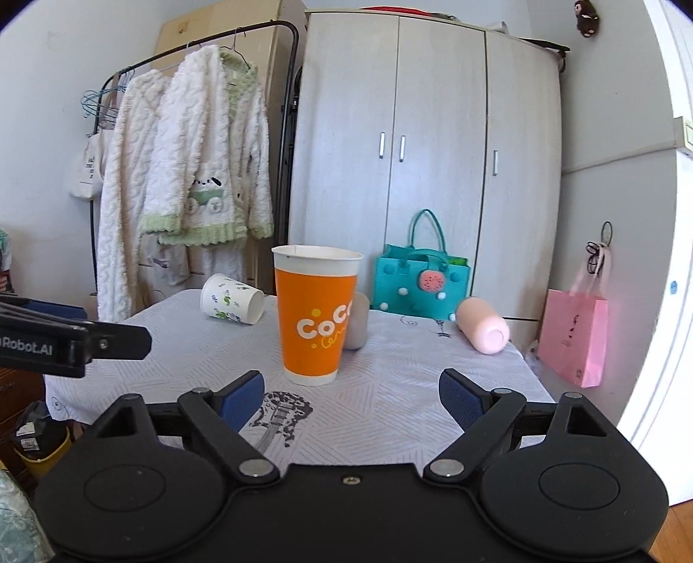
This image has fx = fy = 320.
Give your best guess for how wide the pink cup is. Report lengths in cm. Roughly is fine.
6 centimeters
camera to the pink cup distance pls
Report lengths in cm. Roughly is fine.
43 centimeters
